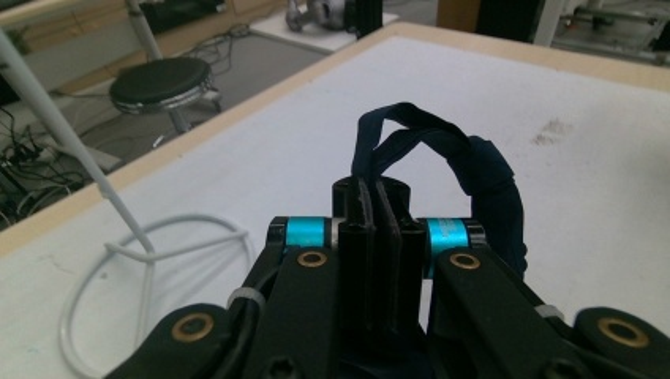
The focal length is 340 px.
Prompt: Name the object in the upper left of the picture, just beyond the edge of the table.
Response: It is a round stool with a dark padded seat.

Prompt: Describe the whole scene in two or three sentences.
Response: A black robotic gripper with bright blue parts holds a loop of dark fabric above a white table with a light wooden edge. A white wire stand with a round base is on the left side of the table. Behind the table are a round stool, tangled cables and other equipment on a grey floor.

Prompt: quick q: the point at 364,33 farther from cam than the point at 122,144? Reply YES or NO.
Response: NO

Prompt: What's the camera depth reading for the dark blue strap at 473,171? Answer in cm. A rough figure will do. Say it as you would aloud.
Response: Eleven centimetres

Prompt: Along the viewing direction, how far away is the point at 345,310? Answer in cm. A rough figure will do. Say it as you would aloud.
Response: Eight centimetres

